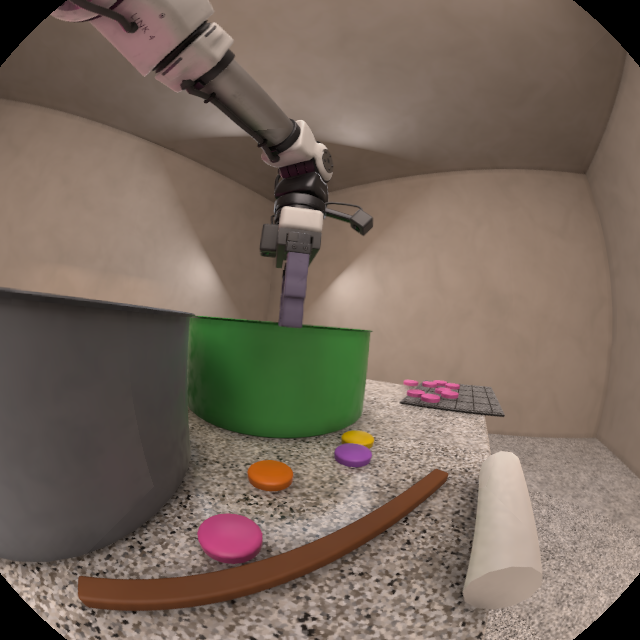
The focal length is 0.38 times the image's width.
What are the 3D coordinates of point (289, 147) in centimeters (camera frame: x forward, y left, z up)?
(24.1, 3.6, 20.5)

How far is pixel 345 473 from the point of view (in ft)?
1.067

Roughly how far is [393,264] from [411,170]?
1.215 meters

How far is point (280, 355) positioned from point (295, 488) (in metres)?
0.229

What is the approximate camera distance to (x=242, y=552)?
140mm

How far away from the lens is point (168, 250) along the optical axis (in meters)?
2.315

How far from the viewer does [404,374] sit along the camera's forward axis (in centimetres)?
248.3

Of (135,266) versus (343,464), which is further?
(135,266)

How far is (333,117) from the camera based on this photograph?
1752 millimetres

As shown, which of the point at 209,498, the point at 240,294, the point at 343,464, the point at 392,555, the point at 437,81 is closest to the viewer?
the point at 392,555

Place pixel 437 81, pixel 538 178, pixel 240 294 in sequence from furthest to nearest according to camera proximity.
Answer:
1. pixel 240 294
2. pixel 538 178
3. pixel 437 81

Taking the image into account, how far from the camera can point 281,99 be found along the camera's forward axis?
1529mm

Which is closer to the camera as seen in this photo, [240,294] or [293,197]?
[293,197]

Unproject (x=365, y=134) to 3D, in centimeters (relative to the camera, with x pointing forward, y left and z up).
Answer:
(194.9, -45.6, 186.0)

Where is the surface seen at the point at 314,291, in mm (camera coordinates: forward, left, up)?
(3227, 73, 376)

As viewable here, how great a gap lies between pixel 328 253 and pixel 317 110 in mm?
1810

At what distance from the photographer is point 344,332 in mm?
491

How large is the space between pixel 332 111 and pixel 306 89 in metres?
0.346

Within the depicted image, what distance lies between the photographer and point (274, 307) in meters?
3.617

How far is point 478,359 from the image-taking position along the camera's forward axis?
6.750 ft

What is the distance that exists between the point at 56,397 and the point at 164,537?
16.9cm

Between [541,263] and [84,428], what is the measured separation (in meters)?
2.945

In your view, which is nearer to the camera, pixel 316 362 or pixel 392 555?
pixel 392 555
